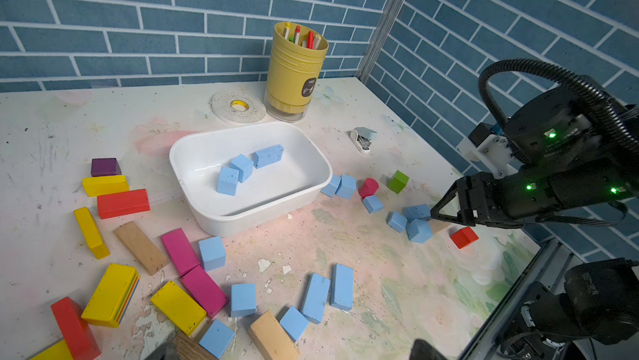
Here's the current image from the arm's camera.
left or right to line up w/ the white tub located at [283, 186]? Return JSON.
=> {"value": "left"}
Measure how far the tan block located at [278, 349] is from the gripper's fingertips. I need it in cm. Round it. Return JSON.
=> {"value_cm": 20}
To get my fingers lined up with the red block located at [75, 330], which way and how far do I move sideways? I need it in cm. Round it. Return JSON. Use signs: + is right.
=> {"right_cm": -21}
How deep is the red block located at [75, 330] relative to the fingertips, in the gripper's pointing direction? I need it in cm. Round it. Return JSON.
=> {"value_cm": 9}
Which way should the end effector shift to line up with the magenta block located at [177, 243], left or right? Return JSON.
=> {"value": "left"}
